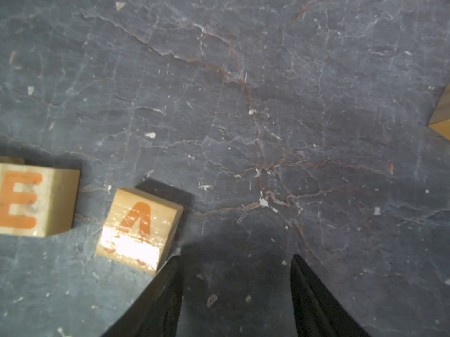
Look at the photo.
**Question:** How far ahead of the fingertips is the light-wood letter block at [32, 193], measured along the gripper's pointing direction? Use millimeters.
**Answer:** 8 mm along the approach axis.

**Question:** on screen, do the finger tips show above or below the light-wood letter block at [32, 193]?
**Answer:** The finger tips appear below the light-wood letter block at [32, 193] in the 2D image.

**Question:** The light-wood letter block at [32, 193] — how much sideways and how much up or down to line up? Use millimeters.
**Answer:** The move is 95 mm left and 37 mm up.

